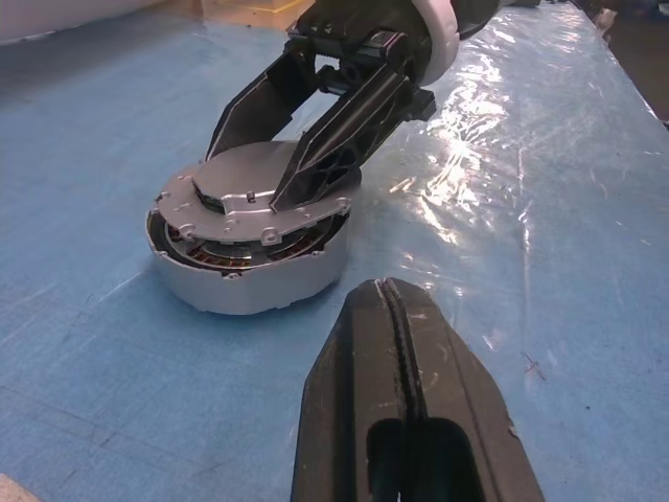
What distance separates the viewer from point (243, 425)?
0.146 m

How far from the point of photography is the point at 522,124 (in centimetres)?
35.0

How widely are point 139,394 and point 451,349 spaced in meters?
0.131

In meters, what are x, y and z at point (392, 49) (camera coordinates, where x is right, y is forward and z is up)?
(0.024, 0.164, 0.082)

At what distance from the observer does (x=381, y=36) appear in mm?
169

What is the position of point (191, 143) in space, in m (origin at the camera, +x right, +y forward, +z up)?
(-0.106, 0.306, 0.082)

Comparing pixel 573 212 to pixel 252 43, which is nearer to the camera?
pixel 573 212

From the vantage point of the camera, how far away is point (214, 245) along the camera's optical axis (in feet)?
0.535

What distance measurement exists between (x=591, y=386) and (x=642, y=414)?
18 millimetres

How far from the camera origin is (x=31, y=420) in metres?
0.145

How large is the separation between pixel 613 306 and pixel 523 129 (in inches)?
7.99

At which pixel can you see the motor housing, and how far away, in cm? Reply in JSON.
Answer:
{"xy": [245, 278], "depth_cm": 15.8}

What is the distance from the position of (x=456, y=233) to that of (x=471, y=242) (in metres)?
0.010

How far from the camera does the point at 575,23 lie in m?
0.678

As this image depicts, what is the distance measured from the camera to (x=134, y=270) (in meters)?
0.204

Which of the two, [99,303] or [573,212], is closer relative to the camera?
[99,303]

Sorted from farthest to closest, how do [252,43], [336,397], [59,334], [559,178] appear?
[252,43]
[559,178]
[59,334]
[336,397]

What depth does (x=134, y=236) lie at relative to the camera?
0.224 metres
